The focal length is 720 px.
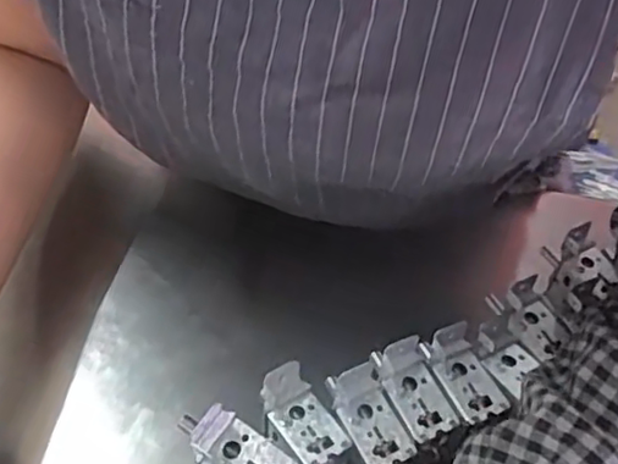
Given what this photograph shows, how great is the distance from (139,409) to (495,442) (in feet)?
0.58

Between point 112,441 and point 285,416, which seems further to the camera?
point 112,441

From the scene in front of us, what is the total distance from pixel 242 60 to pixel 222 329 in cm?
17.7

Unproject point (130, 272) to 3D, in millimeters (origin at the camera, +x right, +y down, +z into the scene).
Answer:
(-101, 23, 410)

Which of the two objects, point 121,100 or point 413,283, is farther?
point 413,283

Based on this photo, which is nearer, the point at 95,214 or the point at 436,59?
the point at 436,59

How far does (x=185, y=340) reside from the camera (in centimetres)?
39.1

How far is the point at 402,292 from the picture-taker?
1.456 ft

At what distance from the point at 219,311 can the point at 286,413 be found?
10.7 cm

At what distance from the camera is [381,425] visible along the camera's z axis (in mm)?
308

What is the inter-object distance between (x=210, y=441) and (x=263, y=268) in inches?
6.02

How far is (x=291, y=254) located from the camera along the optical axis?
430mm

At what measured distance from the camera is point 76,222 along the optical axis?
432 millimetres

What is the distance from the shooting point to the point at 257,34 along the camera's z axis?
25.8cm

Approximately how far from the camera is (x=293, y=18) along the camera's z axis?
9.88 inches

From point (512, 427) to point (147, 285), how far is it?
0.22 meters

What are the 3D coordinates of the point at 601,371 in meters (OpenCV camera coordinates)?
(0.112, 0.053, 0.275)

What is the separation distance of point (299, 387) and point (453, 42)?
0.16 metres

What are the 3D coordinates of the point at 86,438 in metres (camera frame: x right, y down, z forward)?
(-0.107, 0.099, 0.352)

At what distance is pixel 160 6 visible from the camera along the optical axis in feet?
0.85

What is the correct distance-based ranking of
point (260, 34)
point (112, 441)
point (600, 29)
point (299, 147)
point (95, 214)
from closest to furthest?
1. point (600, 29)
2. point (260, 34)
3. point (299, 147)
4. point (112, 441)
5. point (95, 214)

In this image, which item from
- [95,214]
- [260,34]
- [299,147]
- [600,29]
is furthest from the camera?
[95,214]

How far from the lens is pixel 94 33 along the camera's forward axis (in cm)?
28.3
